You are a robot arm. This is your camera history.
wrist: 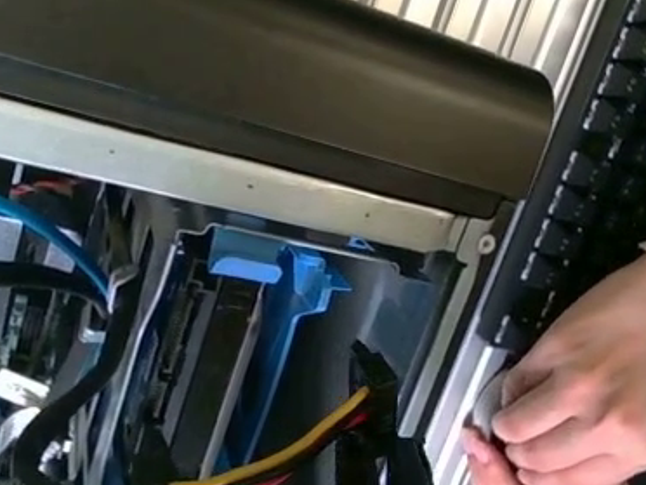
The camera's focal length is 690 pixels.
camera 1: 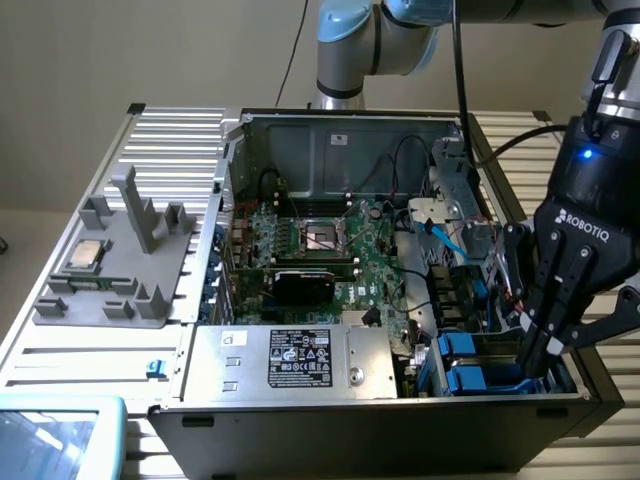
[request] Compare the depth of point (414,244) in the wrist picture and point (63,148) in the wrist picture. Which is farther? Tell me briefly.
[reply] Point (414,244) in the wrist picture is farther.
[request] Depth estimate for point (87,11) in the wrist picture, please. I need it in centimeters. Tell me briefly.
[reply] I'd estimate 11.9 cm.
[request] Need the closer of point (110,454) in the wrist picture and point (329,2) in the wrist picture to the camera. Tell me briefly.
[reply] Looks like point (329,2) in the wrist picture.
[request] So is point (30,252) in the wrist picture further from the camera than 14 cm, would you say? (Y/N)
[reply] Y
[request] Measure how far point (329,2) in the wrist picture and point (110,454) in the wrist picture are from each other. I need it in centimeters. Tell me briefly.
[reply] Looks like 12.4 cm.
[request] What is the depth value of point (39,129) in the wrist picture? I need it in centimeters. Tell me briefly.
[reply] 12.4 cm from the camera.
